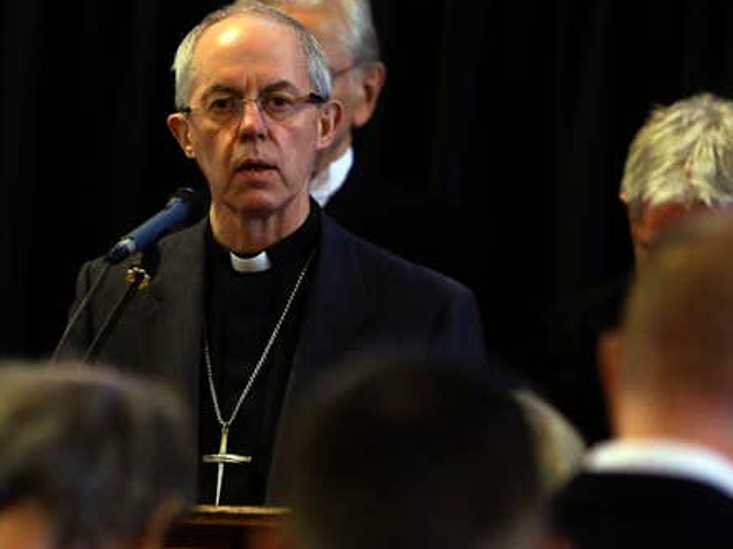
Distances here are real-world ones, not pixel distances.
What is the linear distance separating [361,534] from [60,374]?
78 cm

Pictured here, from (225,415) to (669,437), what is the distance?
14.0 feet

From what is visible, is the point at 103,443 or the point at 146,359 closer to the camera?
the point at 103,443

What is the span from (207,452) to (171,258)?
900 millimetres

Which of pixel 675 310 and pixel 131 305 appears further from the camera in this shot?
pixel 131 305

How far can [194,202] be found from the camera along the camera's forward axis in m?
8.74

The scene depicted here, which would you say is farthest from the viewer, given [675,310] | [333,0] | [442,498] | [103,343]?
[333,0]

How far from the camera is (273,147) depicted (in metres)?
9.13

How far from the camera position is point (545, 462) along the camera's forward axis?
519cm

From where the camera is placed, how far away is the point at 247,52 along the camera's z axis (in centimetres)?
933

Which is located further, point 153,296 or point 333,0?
point 333,0

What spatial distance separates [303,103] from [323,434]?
516 cm

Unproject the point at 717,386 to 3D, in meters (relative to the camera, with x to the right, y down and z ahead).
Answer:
(0.39, 0.12, 4.66)

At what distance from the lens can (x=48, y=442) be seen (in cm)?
449

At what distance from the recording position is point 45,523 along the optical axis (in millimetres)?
4457

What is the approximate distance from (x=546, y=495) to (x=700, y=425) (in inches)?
8.8

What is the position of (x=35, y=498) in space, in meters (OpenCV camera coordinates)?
(-0.36, 0.24, 4.47)

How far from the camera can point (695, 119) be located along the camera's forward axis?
370 inches

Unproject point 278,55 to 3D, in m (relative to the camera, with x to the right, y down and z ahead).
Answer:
(-0.20, -0.49, 9.32)

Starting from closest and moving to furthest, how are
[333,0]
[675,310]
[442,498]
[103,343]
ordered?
[442,498] < [675,310] < [103,343] < [333,0]

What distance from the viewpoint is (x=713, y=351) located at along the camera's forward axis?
4.69 m

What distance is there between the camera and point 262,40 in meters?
9.36

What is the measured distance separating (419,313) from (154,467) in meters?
4.38
